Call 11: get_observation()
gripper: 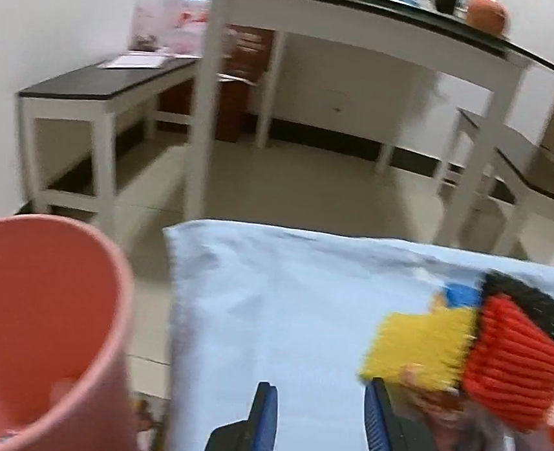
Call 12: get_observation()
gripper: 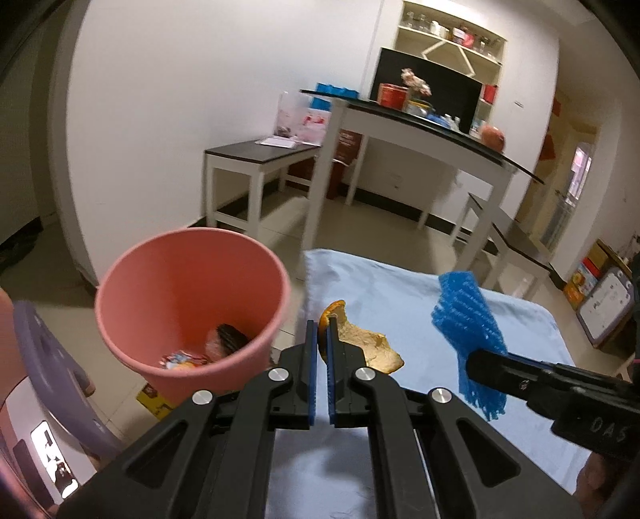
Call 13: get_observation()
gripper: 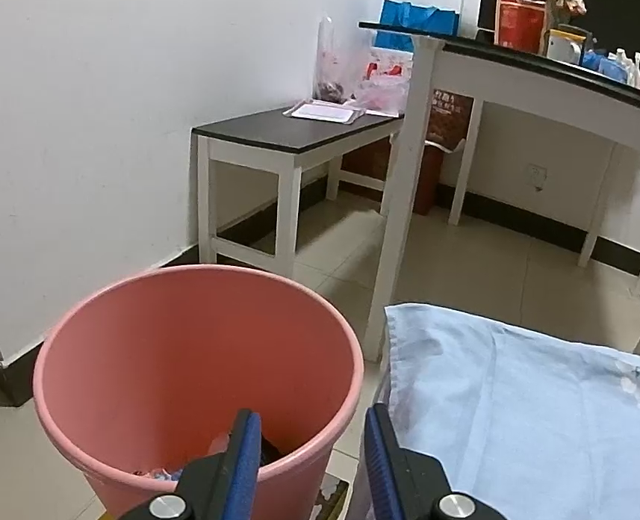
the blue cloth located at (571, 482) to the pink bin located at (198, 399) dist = 33cm
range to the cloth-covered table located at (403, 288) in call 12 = 35cm
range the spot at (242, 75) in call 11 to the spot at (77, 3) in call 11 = 88cm
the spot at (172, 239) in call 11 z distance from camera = 35cm
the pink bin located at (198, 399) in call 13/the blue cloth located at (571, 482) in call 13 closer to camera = the blue cloth
